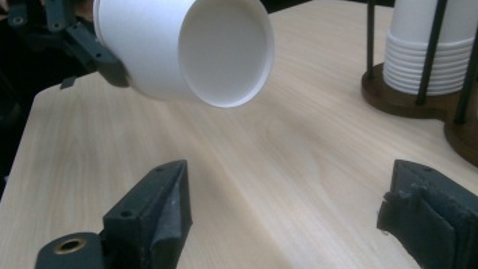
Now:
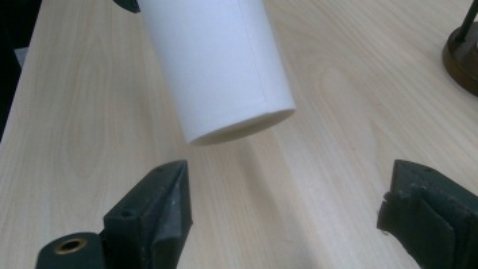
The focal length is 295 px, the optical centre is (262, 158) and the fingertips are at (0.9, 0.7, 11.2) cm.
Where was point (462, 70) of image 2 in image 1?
[377, 99]
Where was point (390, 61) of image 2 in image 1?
[321, 104]
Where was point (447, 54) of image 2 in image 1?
[363, 90]
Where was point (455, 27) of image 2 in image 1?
[365, 70]
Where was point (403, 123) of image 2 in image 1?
[338, 147]
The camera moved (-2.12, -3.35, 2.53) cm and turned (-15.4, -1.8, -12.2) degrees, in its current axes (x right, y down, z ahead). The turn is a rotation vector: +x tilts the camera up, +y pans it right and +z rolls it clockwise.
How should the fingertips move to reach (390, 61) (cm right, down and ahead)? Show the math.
Match in image 1: (321, 104)
Lens distortion: small
With the camera's turn undone = (321, 104) rotated by (15.4, 1.8, 12.2) degrees = (356, 32)
Disparity in x = 356 − 390 = -34 px
Pixels from centre = 356 − 262 = 94 px
Depth = (focal length × move right − pixels from centre × move ahead) ÷ disparity = (295 × (-2.12) − 94 × 2.53) ÷ (-34) = (-625.4 − 237.82) ÷ (-34) = -863.22 ÷ (-34) = 25.4 cm
Right of the camera = (x − centre x) × depth ÷ focal length = (390 − 262) × 25.4 ÷ 295 = 11.0 cm
Down from the camera = (y − centre y) × depth ÷ focal length = (61 − 158) × 25.4 ÷ 295 = -8.4 cm
Offset = (right, down, depth) − fingertips = (11.0, -8.4, 25.4) − (0.9, 0.7, 11.2) = (10.1, -9.1, 14.2) cm
Between the fingers? no
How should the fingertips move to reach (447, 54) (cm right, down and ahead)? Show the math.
Match in image 1: (363, 90)
Lens distortion: small
With the camera's turn undone = (363, 90) rotated by (15.4, 1.8, 12.2) degrees = (406, 26)
Disparity in x = 406 − 447 = -41 px
Pixels from centre = 406 − 262 = 144 px
Depth = (focal length × move right − pixels from centre × move ahead) ÷ disparity = (295 × (-2.12) − 144 × 2.53) ÷ (-41) = (-625.4 − 364.32) ÷ (-41) = -989.72 ÷ (-41) = 24.1 cm
Right of the camera ≈ 15.3 cm
Down from the camera ≈ -8.6 cm
Offset = (right, down, depth) − fingertips = (15.3, -8.6, 24.1) − (0.9, 0.7, 11.2) = (14.4, -9.3, 12.9) cm
Between the fingers? no
